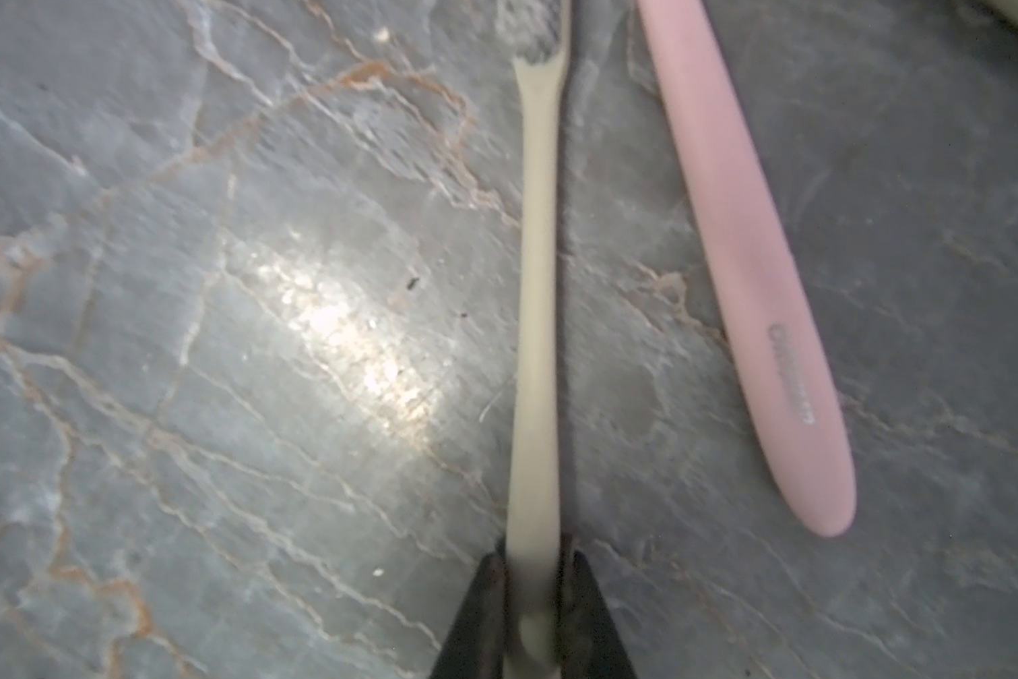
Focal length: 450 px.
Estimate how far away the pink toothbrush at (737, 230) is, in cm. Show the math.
Actual size ≈ 1.3 cm
Edge pixels: (702, 241), (778, 218)
Apparent size = √((778 - 702)² + (241 - 218)²) = 79 px
Distance from the camera = focal length × actual size / apparent size = 450 × 1.3 / 79 = 7.4 cm
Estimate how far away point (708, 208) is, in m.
0.080
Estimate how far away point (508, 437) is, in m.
0.094
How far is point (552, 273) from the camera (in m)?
0.087
